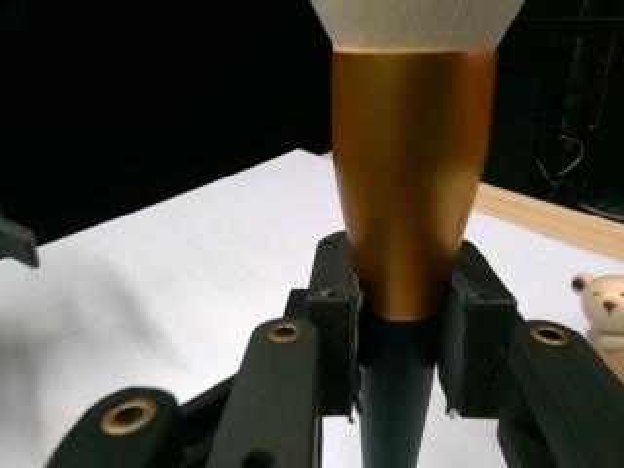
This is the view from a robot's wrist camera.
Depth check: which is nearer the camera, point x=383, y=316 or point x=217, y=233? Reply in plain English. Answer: That would be point x=383, y=316.
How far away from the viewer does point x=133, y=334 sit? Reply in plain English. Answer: That's 349 millimeters.
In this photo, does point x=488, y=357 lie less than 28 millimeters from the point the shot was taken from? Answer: no
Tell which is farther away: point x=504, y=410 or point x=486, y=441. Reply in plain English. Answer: Point x=486, y=441 is further away.
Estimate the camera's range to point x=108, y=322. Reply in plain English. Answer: It's roughly 367 millimeters from the lens.
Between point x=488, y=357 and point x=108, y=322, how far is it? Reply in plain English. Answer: Best guess: 361 millimeters.
